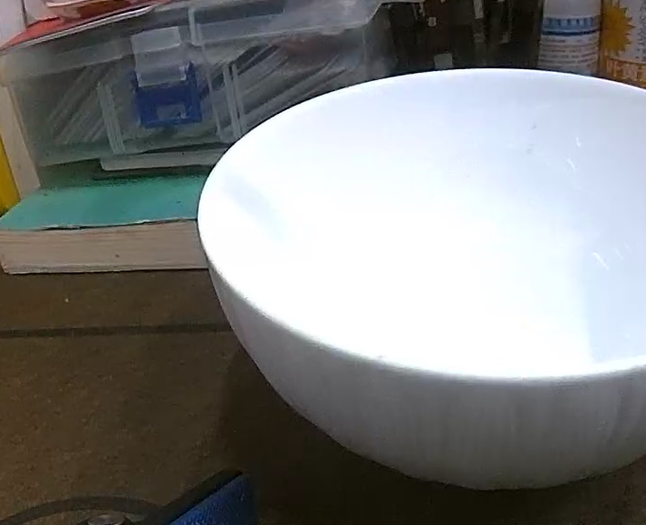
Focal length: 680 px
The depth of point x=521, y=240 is 176 millimeters.
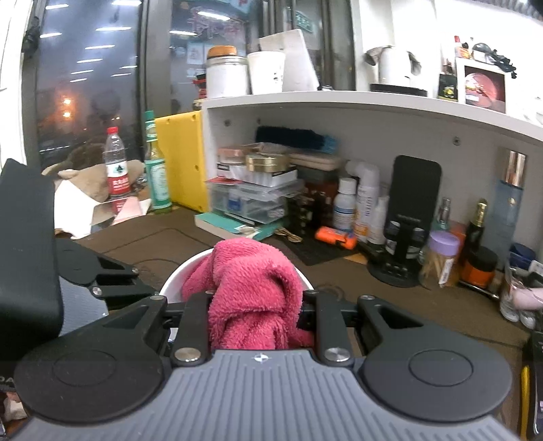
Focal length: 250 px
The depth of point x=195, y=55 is 1030 millimeters.
